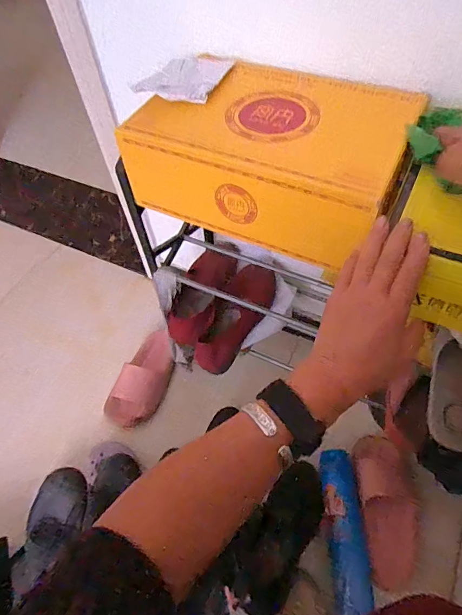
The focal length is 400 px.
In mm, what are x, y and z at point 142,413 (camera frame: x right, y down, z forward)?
(-198, 237, 895)

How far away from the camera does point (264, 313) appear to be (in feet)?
2.54

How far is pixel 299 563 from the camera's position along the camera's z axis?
0.71 metres

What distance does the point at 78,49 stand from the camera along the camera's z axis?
25.87 inches

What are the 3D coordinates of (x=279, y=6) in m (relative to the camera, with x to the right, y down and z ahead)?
(0.090, -0.554, 0.739)

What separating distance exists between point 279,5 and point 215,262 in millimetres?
488

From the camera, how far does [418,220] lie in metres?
0.40

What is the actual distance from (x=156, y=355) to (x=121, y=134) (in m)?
0.59

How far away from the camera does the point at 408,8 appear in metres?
0.69

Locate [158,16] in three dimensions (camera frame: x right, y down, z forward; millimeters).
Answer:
(-125, -500, 689)

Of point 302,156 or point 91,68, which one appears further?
point 91,68

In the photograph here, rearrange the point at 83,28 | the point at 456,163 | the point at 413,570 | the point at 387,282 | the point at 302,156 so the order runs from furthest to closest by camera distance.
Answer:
the point at 413,570 → the point at 83,28 → the point at 302,156 → the point at 456,163 → the point at 387,282

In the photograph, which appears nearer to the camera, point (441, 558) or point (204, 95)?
point (204, 95)

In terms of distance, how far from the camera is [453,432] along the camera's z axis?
0.51m

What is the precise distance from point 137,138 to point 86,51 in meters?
0.32

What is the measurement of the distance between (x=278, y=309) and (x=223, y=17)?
1.808 feet

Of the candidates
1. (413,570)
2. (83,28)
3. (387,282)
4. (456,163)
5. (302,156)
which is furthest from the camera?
(413,570)

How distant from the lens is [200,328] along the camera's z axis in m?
0.74

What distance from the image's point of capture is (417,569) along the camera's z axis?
2.387ft

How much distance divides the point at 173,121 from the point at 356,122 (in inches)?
8.23

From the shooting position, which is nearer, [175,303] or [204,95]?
[204,95]

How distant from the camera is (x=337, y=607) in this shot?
26.14 inches

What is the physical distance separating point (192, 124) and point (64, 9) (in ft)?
1.14
